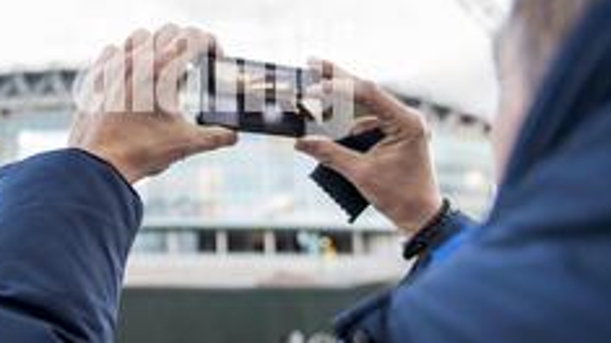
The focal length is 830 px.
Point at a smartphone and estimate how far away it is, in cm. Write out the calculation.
Location: (256, 97)
Edge pixels: (198, 84), (318, 110)
Apparent span = √((318 − 198)² + (110 − 84)²) = 123 px
Actual span ≈ 13.0 cm
Depth = focal length × actual span / apparent span = 830 × 13.0 / 123 = 87.7 cm
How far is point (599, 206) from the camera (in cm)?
41.2
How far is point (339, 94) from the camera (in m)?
0.918
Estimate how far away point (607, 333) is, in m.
0.410
